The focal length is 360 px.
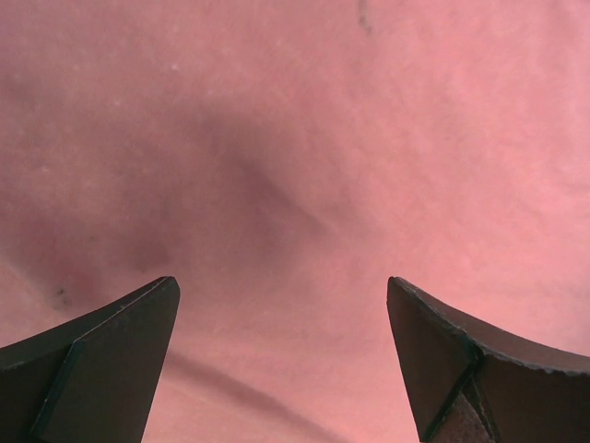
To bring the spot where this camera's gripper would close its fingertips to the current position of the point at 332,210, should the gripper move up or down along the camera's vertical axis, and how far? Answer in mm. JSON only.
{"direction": "up", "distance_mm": 31}

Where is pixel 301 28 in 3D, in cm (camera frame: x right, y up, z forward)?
(0.0, 8.1, 14.7)

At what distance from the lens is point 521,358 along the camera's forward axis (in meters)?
0.067

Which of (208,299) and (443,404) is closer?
(443,404)

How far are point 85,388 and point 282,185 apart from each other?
0.360 ft

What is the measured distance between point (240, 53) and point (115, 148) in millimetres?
62

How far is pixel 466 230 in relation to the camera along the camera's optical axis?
0.210 meters

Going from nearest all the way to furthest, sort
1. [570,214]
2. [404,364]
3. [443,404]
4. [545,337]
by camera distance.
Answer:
1. [443,404]
2. [404,364]
3. [570,214]
4. [545,337]

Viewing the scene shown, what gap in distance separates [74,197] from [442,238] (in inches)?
7.30

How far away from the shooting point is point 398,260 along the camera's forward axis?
0.665ft

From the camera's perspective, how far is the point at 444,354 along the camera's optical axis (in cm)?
9.1

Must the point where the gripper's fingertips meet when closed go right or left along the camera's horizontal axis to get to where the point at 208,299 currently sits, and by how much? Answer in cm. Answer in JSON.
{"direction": "left", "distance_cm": 3.7}

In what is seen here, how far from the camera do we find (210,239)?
16.6 cm

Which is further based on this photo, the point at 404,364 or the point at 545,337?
the point at 545,337

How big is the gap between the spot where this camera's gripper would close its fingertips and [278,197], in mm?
42

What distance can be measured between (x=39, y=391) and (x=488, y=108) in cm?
21.1

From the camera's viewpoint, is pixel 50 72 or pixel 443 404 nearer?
pixel 443 404

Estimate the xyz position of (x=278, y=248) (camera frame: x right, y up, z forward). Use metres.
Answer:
(-0.011, -0.012, 0.178)

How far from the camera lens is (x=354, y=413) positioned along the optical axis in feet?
0.770

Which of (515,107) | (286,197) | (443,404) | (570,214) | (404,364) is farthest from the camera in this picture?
(570,214)

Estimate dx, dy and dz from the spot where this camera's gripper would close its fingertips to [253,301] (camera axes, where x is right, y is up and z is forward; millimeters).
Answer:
(-16, -15, 35)

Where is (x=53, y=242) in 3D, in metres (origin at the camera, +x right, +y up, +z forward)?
(-0.102, -0.007, 0.146)

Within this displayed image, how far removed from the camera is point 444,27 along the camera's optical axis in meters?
0.165

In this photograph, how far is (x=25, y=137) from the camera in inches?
5.18

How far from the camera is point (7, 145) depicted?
0.429 ft

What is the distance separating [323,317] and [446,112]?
0.414ft

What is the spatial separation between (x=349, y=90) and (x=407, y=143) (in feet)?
0.133
